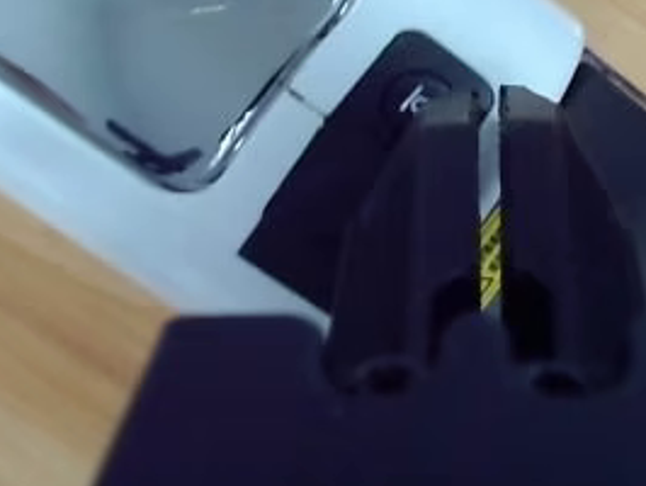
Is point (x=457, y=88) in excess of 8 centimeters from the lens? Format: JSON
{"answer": true}
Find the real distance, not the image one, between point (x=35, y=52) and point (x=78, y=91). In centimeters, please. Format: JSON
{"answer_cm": 0.9}
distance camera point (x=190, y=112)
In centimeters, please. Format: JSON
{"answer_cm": 12.2}
